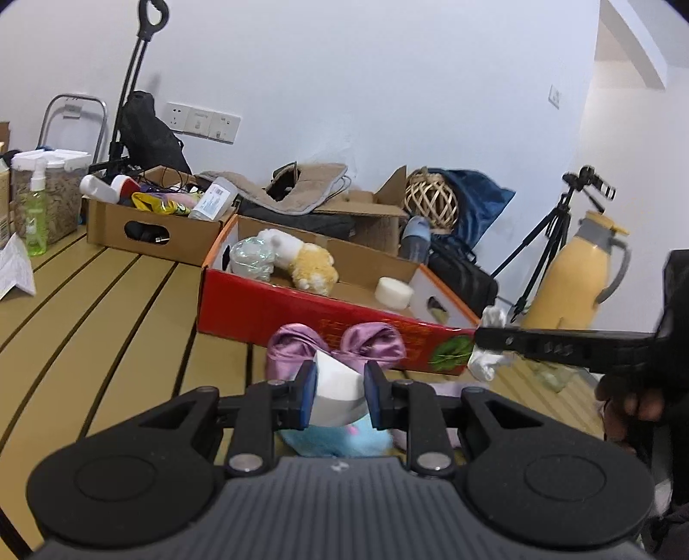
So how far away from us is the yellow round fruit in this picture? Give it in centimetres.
I can't see the yellow round fruit here.
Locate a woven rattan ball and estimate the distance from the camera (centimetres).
(430,200), 96.0 cm
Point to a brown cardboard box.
(151,224)
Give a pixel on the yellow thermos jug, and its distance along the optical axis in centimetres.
(577,270), 47.6 cm
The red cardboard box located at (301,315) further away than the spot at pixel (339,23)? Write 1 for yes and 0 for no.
0
